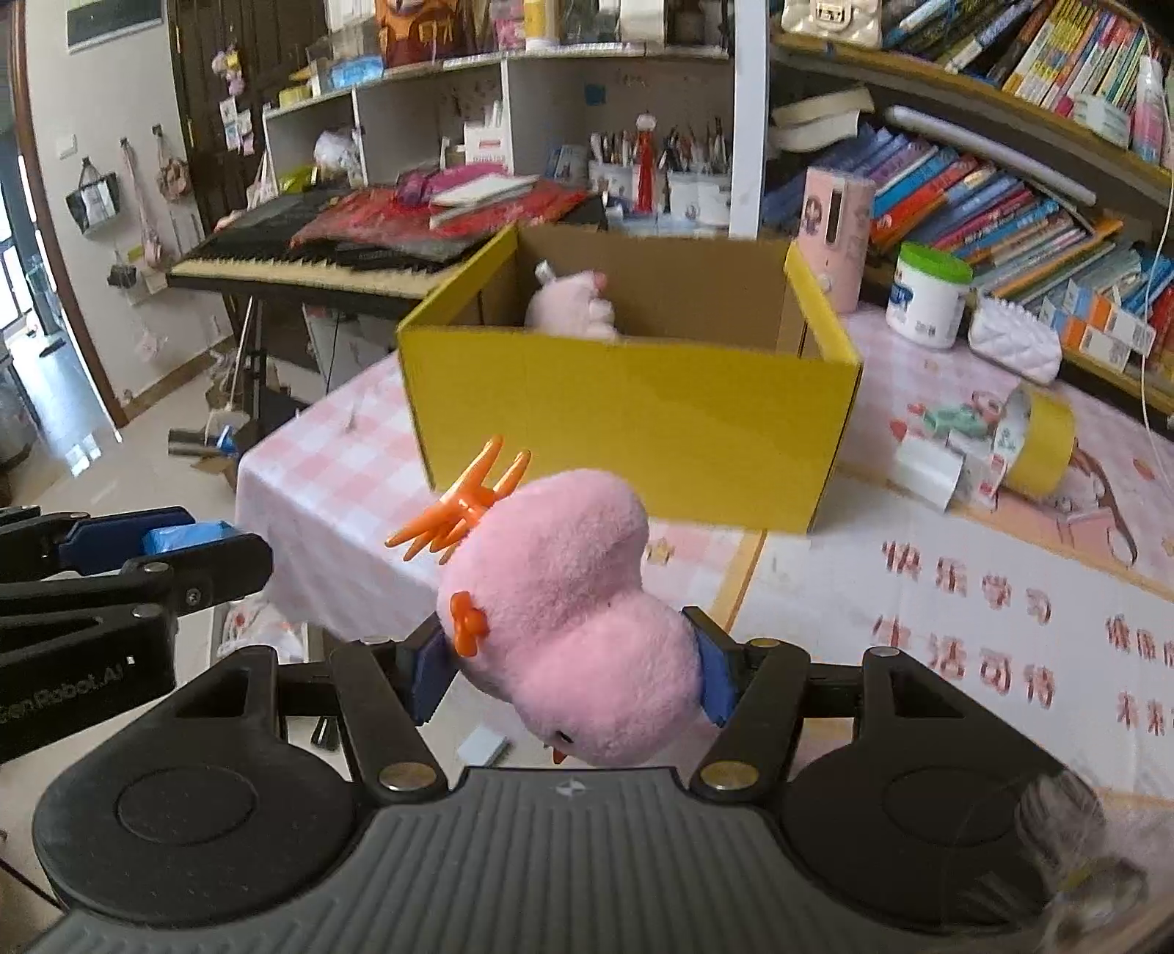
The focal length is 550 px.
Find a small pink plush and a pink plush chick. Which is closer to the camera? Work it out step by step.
Small pink plush: at (573, 301), depth ≈ 40.1 cm
Pink plush chick: at (566, 602), depth ≈ 11.4 cm
Depths: 11.4 < 40.1
Closer to the camera: pink plush chick
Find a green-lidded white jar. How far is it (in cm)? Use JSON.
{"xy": [929, 294], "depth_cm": 46.2}
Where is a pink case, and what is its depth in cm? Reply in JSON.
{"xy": [837, 228], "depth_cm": 48.9}
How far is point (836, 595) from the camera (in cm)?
27.4
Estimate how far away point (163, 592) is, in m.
0.096
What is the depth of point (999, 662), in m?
0.226
